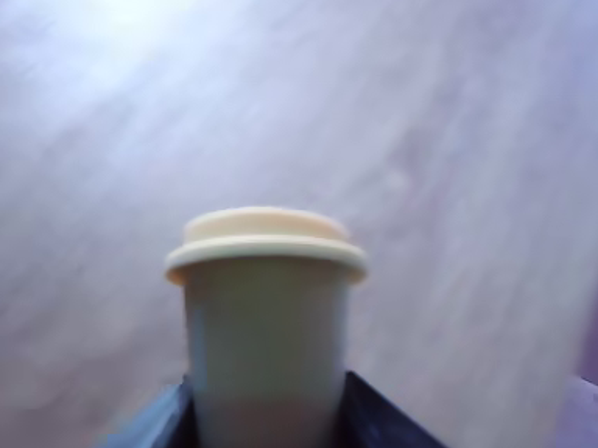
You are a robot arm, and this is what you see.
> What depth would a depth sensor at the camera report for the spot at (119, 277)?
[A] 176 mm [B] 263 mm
[B]
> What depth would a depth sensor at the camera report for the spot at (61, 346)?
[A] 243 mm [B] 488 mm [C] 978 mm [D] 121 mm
[A]
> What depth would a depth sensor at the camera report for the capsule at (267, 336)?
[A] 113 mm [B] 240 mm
[A]
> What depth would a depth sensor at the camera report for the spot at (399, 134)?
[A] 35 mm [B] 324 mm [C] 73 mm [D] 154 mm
[B]
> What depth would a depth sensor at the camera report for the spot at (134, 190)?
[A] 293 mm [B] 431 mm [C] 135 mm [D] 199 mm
[A]
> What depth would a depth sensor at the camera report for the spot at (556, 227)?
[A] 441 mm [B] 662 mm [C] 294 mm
[C]
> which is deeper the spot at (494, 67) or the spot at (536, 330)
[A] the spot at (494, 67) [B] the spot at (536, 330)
[A]
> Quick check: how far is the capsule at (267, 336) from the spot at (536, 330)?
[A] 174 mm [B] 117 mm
[A]
